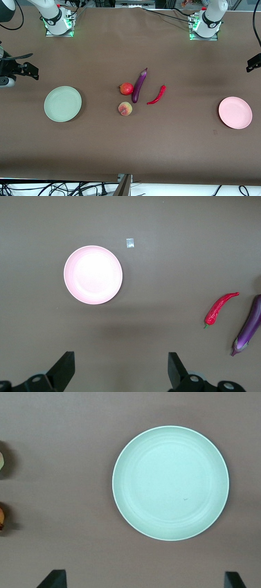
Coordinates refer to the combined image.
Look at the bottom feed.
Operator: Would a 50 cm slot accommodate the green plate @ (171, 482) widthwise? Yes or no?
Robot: yes
